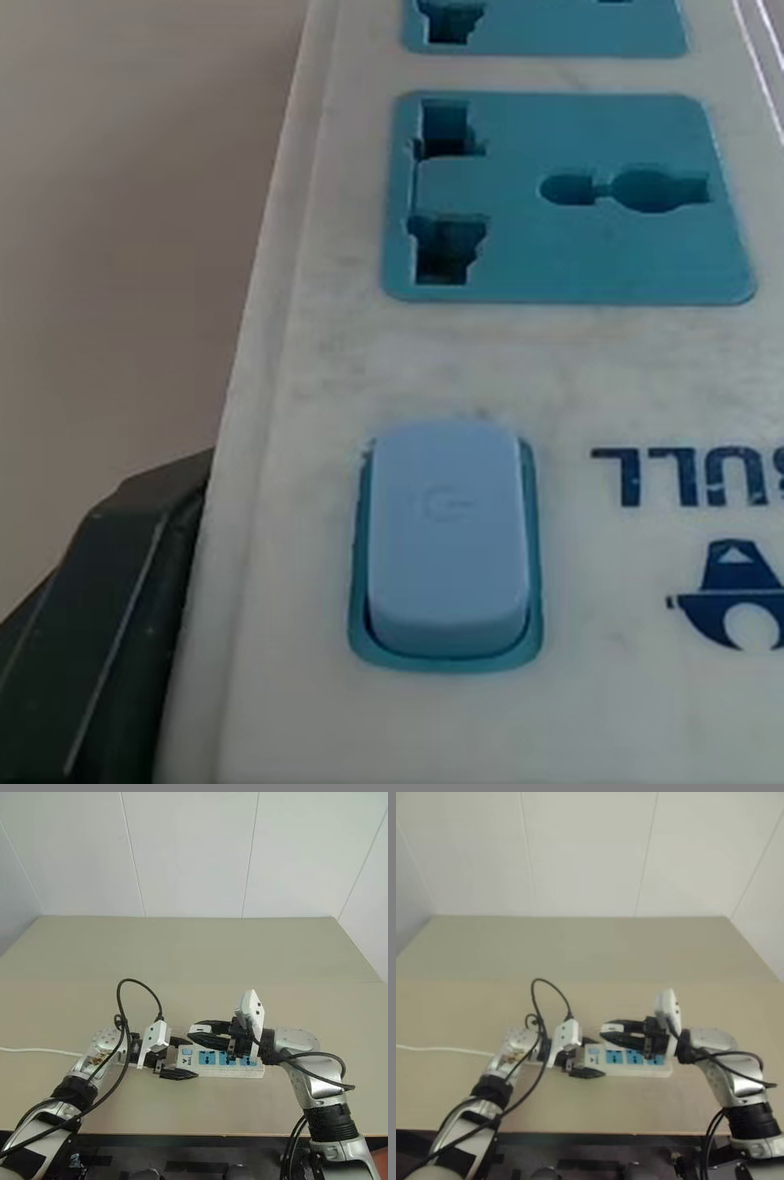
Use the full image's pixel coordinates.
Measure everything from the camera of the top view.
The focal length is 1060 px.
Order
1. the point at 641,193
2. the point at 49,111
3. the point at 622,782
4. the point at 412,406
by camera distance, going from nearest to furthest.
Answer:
1. the point at 622,782
2. the point at 412,406
3. the point at 641,193
4. the point at 49,111

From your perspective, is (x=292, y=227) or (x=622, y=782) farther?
(x=292, y=227)

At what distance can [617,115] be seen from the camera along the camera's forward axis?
0.347 feet

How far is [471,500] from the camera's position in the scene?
0.235 ft

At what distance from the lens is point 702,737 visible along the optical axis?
2.46 inches

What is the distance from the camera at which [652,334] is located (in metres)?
0.085

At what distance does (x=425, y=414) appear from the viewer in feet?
0.264

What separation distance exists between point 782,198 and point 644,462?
0.037 m

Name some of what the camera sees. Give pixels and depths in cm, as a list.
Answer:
- power strip [572, 449]: 7.8 cm

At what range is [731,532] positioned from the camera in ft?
0.236

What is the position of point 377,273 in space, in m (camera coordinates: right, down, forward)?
(-0.001, -0.010, 0.092)

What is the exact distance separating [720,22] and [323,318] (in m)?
0.065

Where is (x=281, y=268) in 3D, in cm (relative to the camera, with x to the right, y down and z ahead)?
(-1.0, -1.1, 9.4)

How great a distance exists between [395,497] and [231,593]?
0.013m

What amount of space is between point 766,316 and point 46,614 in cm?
6.0

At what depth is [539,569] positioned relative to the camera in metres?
0.070

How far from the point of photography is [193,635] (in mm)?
71

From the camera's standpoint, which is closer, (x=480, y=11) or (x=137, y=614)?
(x=137, y=614)
